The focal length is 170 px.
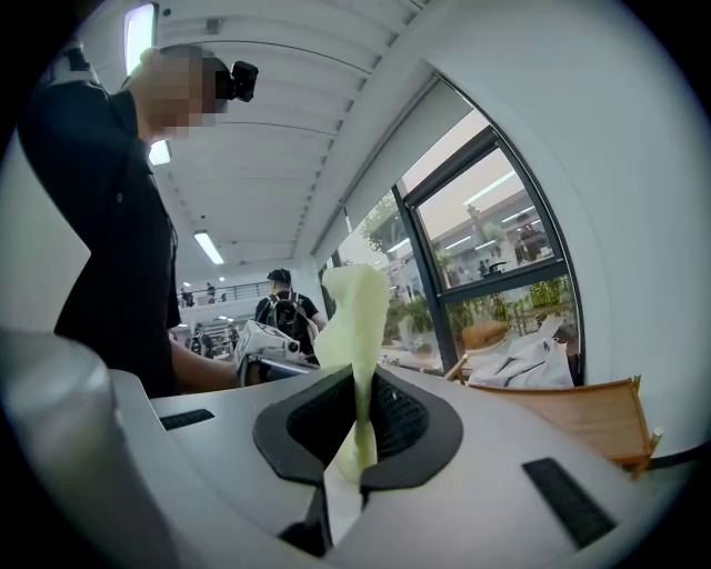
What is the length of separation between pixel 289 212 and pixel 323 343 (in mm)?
3013

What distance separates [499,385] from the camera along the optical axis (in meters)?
0.67

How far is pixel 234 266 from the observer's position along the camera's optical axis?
3.58 m

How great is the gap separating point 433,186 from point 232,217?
2806 mm

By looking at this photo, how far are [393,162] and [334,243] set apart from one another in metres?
1.56

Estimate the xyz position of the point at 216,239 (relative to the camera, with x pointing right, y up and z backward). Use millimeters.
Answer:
(-2722, 827, -2479)

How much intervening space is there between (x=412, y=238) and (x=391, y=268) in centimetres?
48.6

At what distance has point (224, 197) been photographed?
1.72 m

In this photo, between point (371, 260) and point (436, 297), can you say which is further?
point (371, 260)

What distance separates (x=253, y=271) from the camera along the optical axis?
3.77 metres

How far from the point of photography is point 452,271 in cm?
113.5

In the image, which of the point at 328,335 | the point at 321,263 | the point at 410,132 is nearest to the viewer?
the point at 328,335

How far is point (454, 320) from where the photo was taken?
1.25 metres

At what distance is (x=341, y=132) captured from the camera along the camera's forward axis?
139.8 cm

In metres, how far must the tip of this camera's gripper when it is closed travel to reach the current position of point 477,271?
1.16

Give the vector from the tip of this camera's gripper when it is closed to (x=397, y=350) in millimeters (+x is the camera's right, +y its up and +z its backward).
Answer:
(439, -784, -1896)

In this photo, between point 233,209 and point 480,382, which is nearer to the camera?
point 480,382

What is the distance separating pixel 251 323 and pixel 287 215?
114.29 inches

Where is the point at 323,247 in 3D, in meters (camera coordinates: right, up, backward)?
(-0.727, 0.688, -3.054)

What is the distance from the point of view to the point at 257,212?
229.4 centimetres

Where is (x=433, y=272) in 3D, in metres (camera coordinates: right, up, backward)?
(0.547, 0.086, -1.233)

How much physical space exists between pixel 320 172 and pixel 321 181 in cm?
12.1

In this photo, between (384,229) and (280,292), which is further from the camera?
(384,229)

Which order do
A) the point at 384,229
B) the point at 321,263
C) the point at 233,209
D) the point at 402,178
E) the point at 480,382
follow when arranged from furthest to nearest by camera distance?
the point at 321,263
the point at 233,209
the point at 384,229
the point at 402,178
the point at 480,382

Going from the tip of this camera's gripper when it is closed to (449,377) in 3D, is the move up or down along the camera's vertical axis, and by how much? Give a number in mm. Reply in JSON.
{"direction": "down", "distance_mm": 309}

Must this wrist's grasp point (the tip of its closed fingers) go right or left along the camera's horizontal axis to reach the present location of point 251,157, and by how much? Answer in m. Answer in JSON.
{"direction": "left", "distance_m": 1.195}

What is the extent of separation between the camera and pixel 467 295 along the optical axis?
1.02 meters
